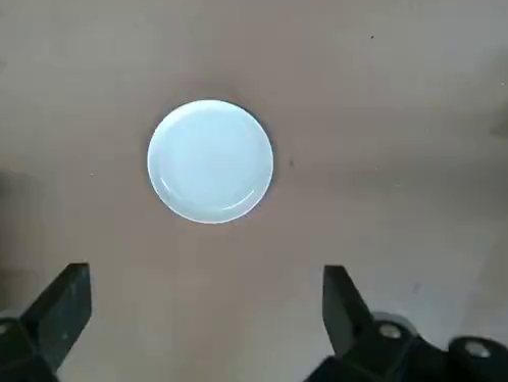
Camera-to-plate near (x=209, y=154) range?
About 23.2 inches.
What does the plate near (x=209, y=154) measure across?
About 7.3 inches.
